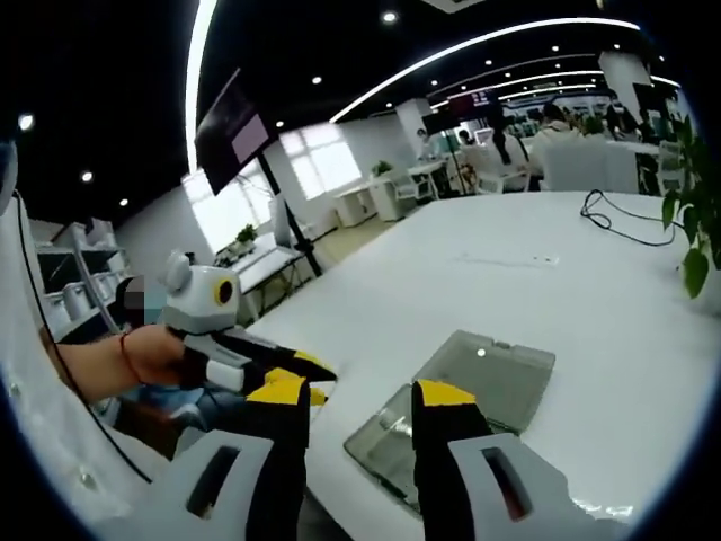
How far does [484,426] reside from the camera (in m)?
0.063

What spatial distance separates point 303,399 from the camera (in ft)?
0.278

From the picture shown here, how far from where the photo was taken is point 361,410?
0.311 meters

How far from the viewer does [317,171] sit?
16.673ft

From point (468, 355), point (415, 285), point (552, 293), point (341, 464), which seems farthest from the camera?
point (415, 285)

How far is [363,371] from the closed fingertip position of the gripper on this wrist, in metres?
0.278

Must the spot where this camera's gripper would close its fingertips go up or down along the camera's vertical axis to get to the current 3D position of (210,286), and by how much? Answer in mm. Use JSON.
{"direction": "up", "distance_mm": 52}

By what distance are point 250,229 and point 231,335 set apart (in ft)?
10.794

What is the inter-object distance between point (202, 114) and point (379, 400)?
4.017 metres

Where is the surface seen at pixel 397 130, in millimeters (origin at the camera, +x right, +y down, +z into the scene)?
(1032, -4225, 5939)

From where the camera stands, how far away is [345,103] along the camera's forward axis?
14.741 feet

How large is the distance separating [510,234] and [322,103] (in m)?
5.346

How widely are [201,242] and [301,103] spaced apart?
357.0 cm

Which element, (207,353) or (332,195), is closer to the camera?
(207,353)

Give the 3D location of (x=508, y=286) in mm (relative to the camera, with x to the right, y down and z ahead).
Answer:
(290, 21, 406)

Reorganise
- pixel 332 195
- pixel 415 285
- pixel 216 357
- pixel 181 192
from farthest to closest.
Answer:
pixel 332 195 → pixel 181 192 → pixel 415 285 → pixel 216 357

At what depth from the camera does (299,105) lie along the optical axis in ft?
12.969

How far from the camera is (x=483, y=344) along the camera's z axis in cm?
29.3

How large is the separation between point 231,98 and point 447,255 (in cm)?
94.0

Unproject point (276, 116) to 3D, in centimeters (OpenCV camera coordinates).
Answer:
(-178.5, -335.4, 397.7)

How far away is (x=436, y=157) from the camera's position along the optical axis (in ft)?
11.890

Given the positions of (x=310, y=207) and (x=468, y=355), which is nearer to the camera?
(x=468, y=355)

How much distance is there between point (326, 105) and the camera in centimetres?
434.3

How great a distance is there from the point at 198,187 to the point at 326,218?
300.7 centimetres

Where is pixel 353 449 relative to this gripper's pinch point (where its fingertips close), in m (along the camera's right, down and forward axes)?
(-0.013, 0.134, 0.094)

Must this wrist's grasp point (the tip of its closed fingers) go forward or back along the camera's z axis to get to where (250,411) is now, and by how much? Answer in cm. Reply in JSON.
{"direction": "back", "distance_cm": 5.5}

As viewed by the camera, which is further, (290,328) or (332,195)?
(332,195)
